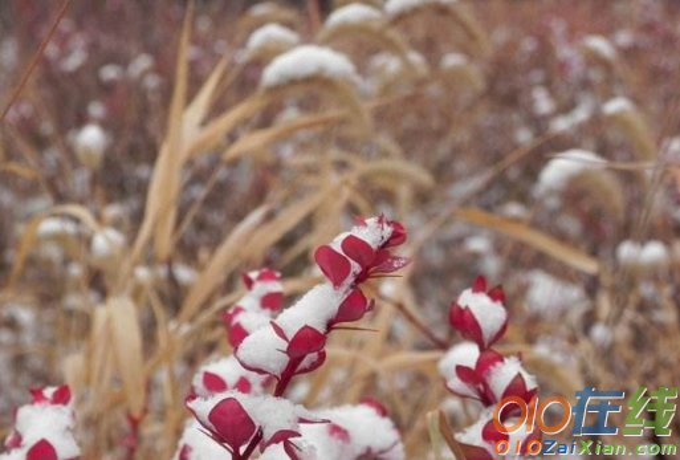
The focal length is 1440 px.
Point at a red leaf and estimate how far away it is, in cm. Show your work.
Pixel: (232, 423)
Edges: (219, 402), (244, 443)
Apparent size = sqrt((244 - 219)^2 + (443 - 402)^2) = 48 px
Physical size ≈ 1.7 cm
Distance from the camera = focal length * physical size / apparent size = 1440 * 1.7 / 48 = 51.0 cm
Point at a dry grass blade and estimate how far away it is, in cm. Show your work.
Pixel: (171, 153)
Edges: (161, 259), (190, 4)
Apparent size = sqrt((190 - 161)^2 + (259 - 4)^2) = 257 px
Physical size ≈ 18.3 cm
Distance from the camera = focal length * physical size / apparent size = 1440 * 18.3 / 257 = 102.5 cm
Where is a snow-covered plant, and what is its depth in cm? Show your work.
Pixel: (90, 146)
Edges: (90, 169), (92, 123)
Apparent size = sqrt((92 - 90)^2 + (169 - 123)^2) = 46 px
Physical size ≈ 4.1 cm
Distance from the camera = focal length * physical size / apparent size = 1440 * 4.1 / 46 = 128.3 cm
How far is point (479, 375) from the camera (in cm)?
62.4
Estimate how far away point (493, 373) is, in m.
0.621
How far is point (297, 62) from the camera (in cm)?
98.5
